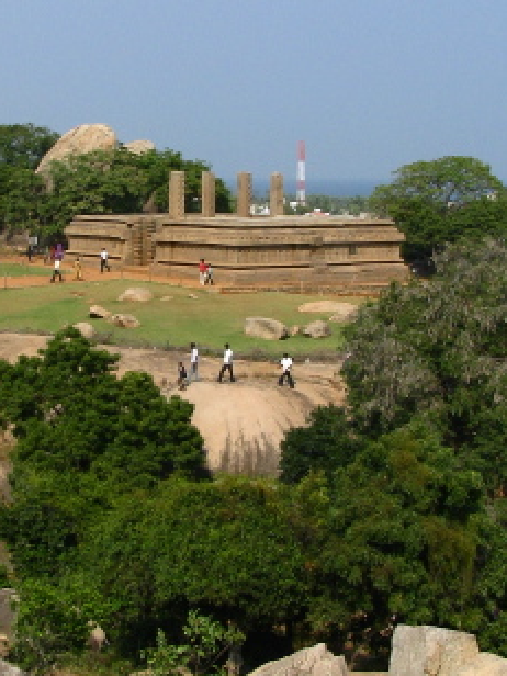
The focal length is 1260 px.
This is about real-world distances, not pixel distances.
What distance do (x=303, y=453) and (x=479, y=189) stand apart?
126 ft

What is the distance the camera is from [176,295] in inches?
1620

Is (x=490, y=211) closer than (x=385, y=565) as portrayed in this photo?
No

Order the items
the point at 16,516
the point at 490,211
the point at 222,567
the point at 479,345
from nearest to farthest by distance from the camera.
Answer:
the point at 222,567
the point at 16,516
the point at 479,345
the point at 490,211

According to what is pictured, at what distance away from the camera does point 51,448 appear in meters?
28.6

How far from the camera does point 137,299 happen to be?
40.1 meters

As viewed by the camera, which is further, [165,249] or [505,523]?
[165,249]

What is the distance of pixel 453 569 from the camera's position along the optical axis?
923 inches

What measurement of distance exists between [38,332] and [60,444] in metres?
8.20

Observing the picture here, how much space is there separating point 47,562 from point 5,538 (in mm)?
1300

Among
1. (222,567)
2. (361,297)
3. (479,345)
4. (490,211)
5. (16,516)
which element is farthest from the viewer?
(490,211)

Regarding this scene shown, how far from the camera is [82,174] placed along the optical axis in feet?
178

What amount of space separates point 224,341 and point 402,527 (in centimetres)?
1351

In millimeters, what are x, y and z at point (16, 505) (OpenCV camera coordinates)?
(-4960, 3509, 26442)

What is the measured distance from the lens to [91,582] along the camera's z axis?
22949mm

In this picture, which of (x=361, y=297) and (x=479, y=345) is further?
(x=361, y=297)

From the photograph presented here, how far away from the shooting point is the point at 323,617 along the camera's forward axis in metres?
22.7

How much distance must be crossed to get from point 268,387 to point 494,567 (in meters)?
9.32

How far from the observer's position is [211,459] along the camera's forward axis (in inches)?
1188

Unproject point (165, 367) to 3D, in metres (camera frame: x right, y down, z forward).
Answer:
(-2.34, 0.78, 33.71)

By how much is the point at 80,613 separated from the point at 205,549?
7.94 ft

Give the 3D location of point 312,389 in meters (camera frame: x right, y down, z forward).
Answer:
(1.49, 1.30, 32.87)

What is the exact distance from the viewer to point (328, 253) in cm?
4536
